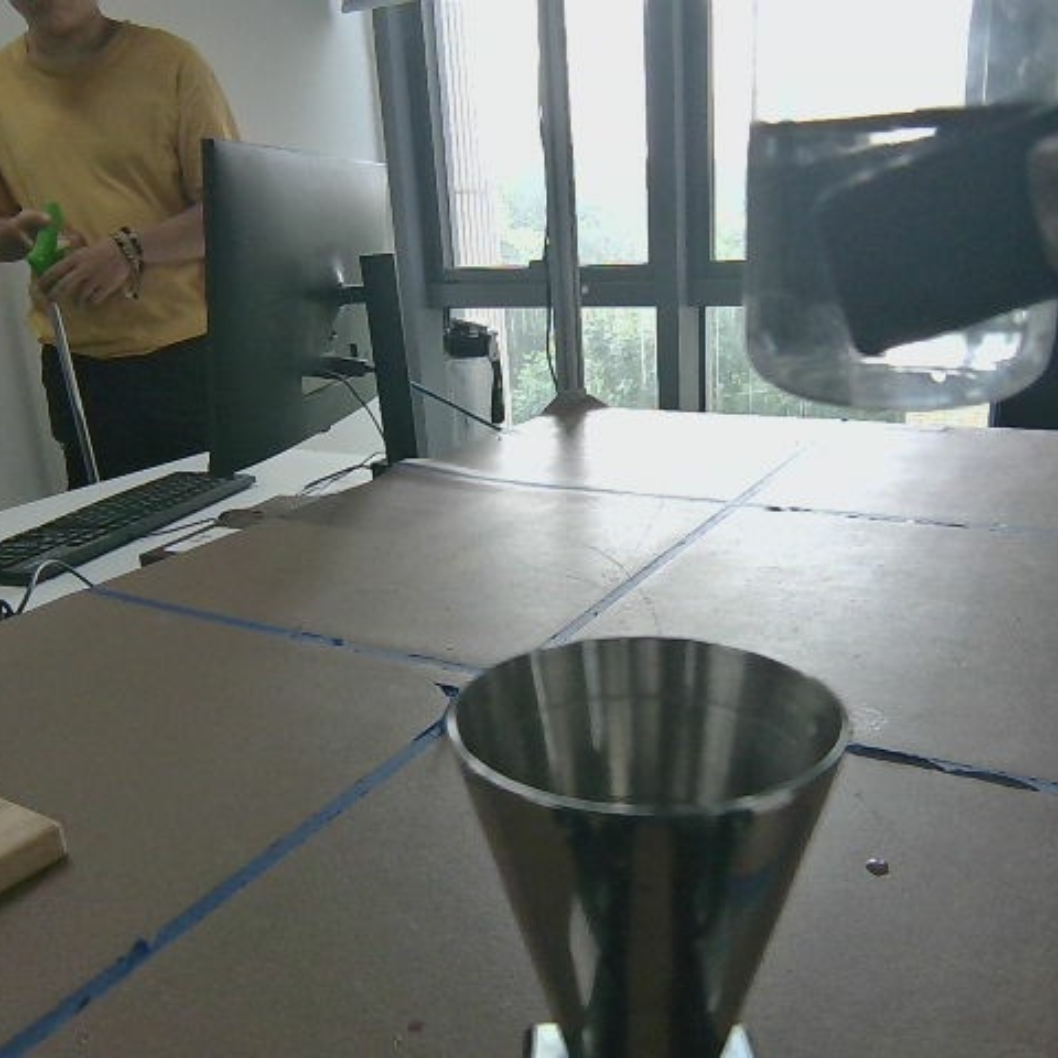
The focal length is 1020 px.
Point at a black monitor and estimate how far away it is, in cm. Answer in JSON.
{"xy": [294, 219], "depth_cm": 108.4}
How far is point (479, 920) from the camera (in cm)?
41.4
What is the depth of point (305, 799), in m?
0.507
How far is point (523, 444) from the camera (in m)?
1.250
